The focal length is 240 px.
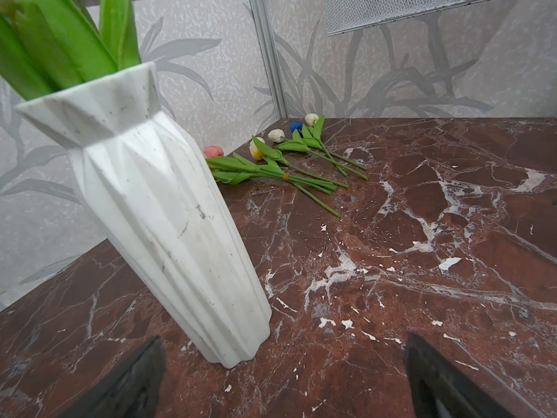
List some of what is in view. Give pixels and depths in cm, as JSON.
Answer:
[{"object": "vase", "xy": [164, 219], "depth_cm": 15.4}]

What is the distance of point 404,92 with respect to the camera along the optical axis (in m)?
0.611

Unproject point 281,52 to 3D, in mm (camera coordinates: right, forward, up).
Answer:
(9, 760, 457)

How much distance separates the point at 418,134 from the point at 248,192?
1.239ft

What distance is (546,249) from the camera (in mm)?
251

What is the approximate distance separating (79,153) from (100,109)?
2.9 cm

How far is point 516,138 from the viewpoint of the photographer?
16.28 inches

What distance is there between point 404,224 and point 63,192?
1.986 feet

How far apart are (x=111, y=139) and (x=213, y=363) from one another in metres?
0.219

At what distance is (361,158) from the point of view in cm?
49.1

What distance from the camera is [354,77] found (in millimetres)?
667

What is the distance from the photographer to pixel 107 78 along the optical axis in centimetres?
11.9

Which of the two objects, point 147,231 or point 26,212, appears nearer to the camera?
point 147,231

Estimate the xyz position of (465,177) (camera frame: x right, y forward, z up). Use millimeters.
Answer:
(291, 369, 45)

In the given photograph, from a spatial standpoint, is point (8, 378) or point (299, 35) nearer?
point (8, 378)

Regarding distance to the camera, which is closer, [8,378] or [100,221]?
[100,221]

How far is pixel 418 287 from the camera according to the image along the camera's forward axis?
0.841ft

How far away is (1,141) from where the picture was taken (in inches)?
16.02
